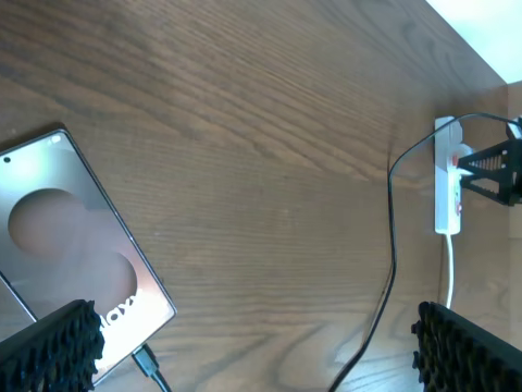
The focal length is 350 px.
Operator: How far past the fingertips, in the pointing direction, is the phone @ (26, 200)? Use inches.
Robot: Approximately 4.9 in.
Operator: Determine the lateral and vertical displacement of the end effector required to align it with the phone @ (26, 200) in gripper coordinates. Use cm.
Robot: 15.0 cm left and 2.7 cm down.
